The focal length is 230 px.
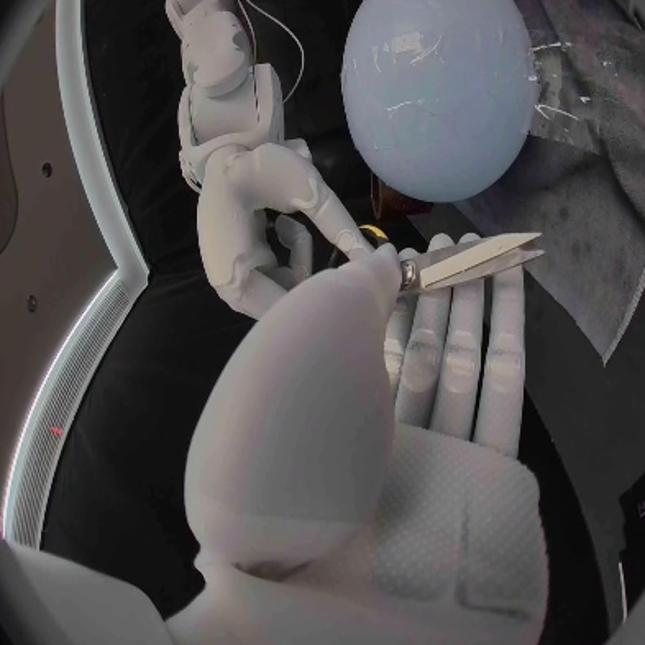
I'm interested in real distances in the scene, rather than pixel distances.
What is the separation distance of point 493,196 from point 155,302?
1.539 meters

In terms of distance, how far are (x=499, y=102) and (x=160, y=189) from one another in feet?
4.871

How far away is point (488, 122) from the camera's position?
96mm

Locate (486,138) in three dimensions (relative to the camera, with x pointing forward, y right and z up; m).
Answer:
(0.105, 0.110, 0.100)

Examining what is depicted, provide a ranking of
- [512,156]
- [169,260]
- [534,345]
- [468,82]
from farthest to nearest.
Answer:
[169,260]
[534,345]
[512,156]
[468,82]

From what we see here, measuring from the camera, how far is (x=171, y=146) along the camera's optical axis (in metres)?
0.915

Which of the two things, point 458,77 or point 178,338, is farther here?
point 178,338

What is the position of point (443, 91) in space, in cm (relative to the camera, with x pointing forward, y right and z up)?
(9.5, 7.2, 11.4)

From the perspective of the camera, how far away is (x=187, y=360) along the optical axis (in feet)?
2.692

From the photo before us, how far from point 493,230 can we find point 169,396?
0.980 meters

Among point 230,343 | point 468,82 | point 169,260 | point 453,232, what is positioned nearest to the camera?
point 468,82

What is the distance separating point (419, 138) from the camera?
12.7 cm

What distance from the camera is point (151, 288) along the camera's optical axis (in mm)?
1272

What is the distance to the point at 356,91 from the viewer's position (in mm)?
135

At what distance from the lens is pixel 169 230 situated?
45.55 inches

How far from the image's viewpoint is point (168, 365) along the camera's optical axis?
0.821 m

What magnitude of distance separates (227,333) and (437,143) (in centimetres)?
89.3

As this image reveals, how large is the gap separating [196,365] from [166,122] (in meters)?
1.015

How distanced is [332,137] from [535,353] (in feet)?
3.477

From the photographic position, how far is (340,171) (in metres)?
0.965

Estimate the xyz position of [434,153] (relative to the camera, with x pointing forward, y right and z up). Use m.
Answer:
(0.130, 0.079, 0.098)

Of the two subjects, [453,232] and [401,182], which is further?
[453,232]

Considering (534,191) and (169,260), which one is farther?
(169,260)
